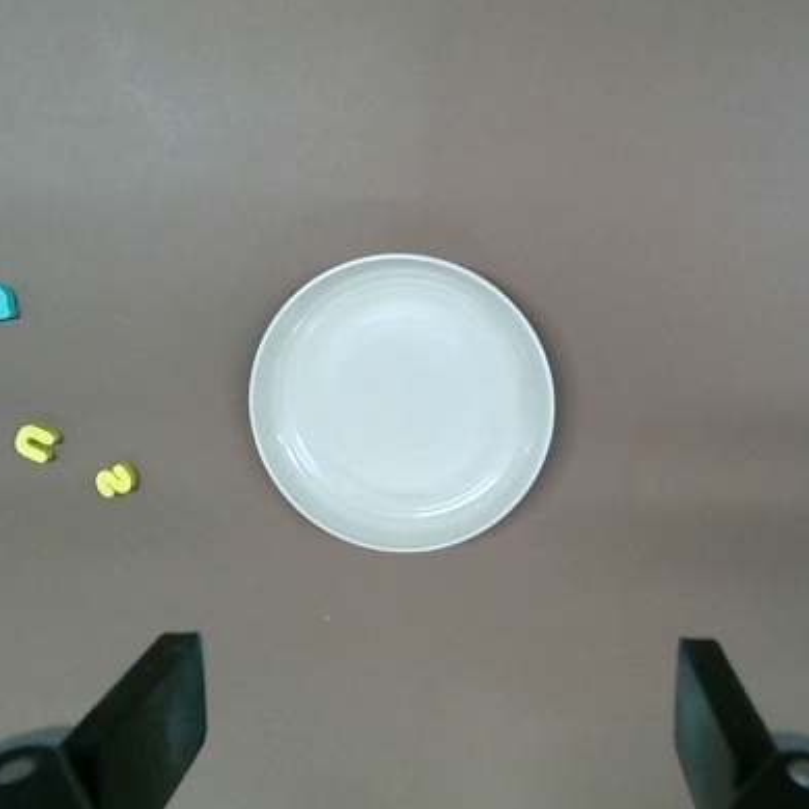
(1) narrower than 40 centimeters, the beige plate located at x=405, y=401?
Solution: yes
(2) Give me the range from the camera to the beige plate located at x=405, y=401. Tell me briefly.
Solution: Looks like 54.1 centimeters.
